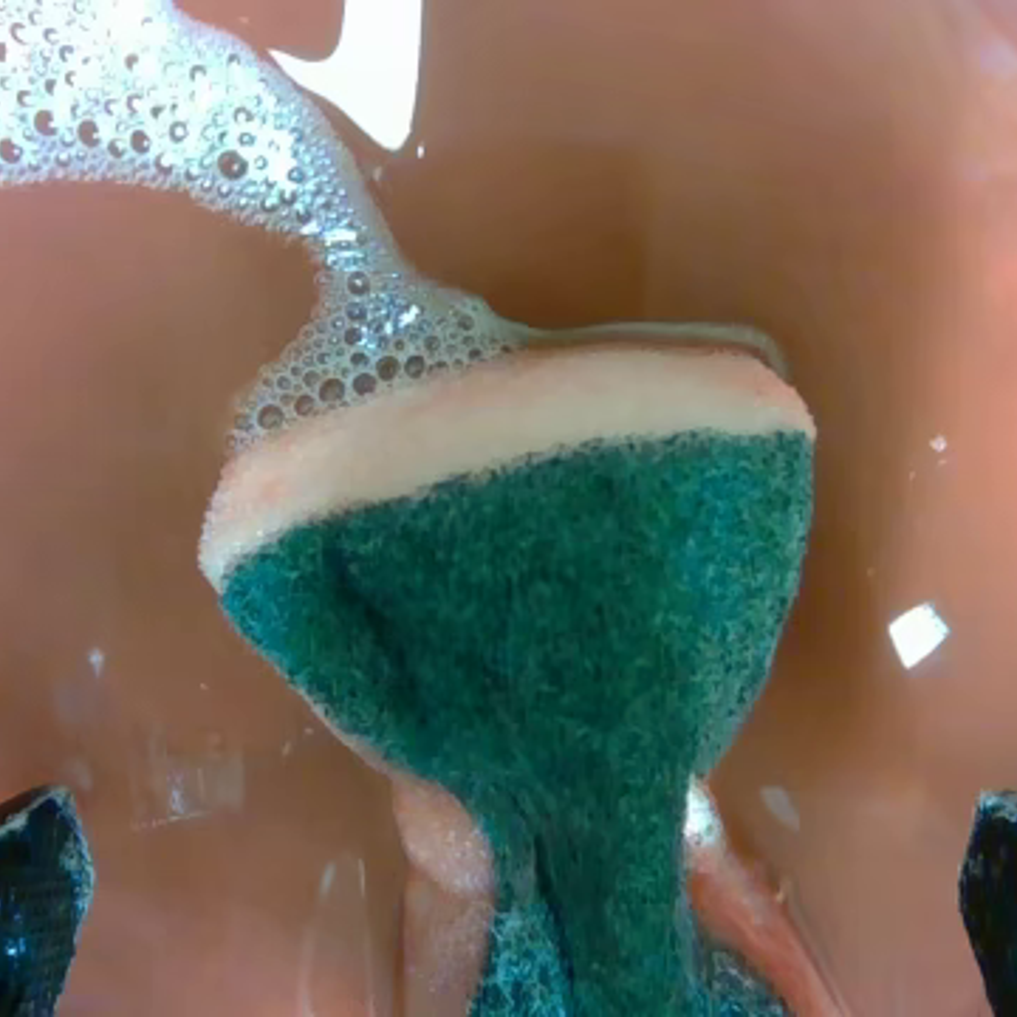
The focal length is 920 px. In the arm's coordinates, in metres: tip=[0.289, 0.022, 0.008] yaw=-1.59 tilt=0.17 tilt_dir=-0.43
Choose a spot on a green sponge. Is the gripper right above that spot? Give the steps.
Green sponge: pixel (529, 569)
Spot straight below the gripper: (518, 841)
Offset right in the picture ≈ 0.000 m
Offset up in the picture ≈ 0.034 m
Picture right, in the arm's axes = (cos(yaw), sin(yaw)) = (cos(-1.59), sin(-1.59)) = (-0.019, -1.000)
Picture up, in the arm's axes = (-sin(yaw), cos(yaw)) = (1.000, -0.019)
Move = offset right * picture right + offset up * picture up = 0.000 * (-0.019, -1.000) + 0.034 * (1.000, -0.019) = (0.034, -0.001) m
New position = tip + move = (0.289, 0.022) + (0.034, -0.001) = (0.323, 0.021) m
Distance to move = sqrt(0.034^2 + (-0.001)^2) = 0.034 m
Lined up (within 0.02 m)? 0.034 >= 0.02, so no
